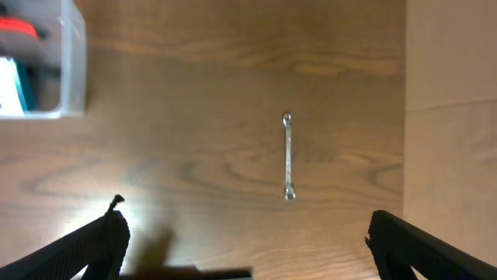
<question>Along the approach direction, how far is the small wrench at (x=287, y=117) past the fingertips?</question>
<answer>39.2 centimeters</answer>
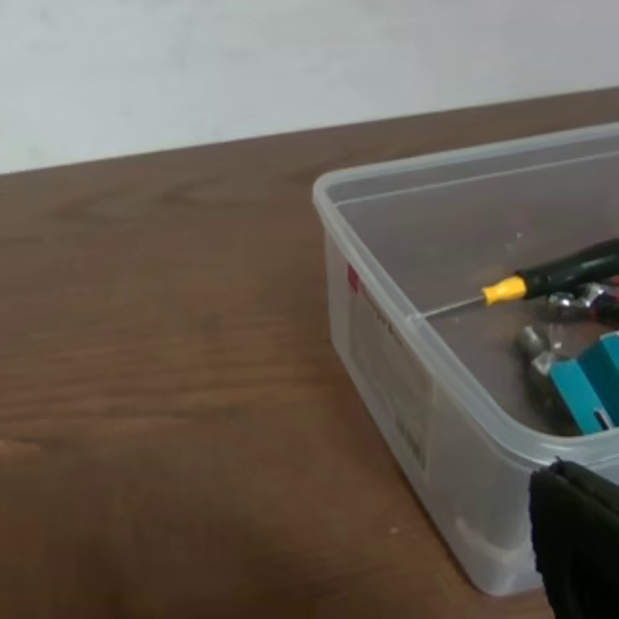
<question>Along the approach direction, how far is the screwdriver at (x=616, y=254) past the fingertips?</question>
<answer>25.4 centimeters</answer>
